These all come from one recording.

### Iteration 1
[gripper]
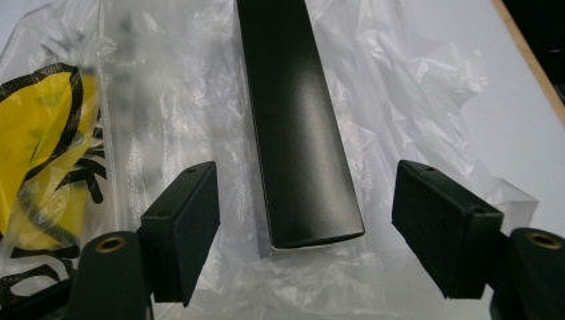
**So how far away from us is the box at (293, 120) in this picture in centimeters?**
16.0cm


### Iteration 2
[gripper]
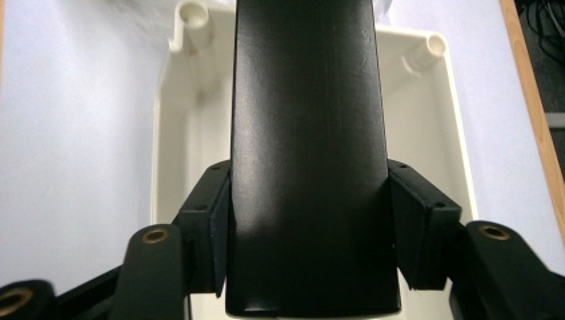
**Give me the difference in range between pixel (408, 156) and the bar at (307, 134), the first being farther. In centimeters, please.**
15.5cm

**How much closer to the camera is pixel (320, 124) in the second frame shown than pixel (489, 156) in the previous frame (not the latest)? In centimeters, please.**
17.2cm

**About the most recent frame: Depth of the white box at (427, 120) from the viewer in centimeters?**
22.8cm


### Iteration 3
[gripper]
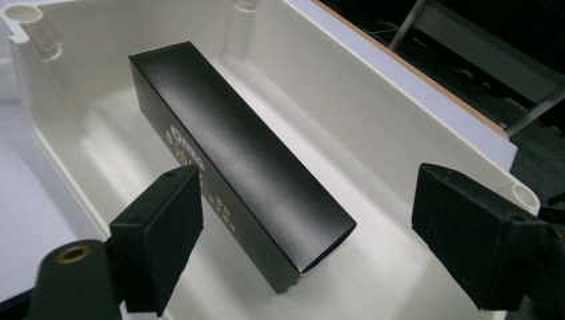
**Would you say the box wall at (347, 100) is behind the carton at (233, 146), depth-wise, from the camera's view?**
Yes

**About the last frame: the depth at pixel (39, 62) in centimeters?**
16.3cm

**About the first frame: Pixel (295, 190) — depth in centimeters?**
14.4cm


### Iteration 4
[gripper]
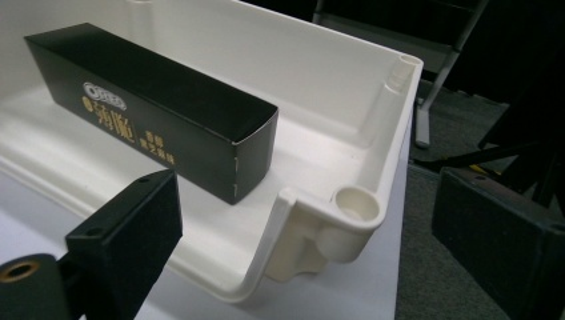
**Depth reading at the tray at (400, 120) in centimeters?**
14.7cm

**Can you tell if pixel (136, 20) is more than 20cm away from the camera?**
Yes

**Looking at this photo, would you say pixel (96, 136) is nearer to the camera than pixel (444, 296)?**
Yes

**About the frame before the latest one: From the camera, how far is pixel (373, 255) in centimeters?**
22.5cm

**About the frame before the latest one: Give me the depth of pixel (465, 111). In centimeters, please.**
39.0cm

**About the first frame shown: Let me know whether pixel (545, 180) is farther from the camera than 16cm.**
Yes

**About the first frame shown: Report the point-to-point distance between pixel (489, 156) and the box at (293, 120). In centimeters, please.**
21.1cm

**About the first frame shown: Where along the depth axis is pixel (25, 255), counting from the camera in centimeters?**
12.2cm

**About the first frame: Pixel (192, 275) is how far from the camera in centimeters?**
7.6cm

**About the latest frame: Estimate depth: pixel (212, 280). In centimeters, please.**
12.8cm

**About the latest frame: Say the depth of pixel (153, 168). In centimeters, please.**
20.4cm

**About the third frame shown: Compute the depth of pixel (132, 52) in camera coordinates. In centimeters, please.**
23.2cm

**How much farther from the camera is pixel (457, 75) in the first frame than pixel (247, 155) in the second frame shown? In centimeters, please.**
13.8cm

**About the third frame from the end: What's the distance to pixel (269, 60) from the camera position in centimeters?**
9.6cm

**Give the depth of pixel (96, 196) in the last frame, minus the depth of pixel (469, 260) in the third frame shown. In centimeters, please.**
10.4cm

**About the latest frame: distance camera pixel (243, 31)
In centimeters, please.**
27.6cm

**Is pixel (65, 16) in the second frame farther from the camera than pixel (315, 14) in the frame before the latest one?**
No

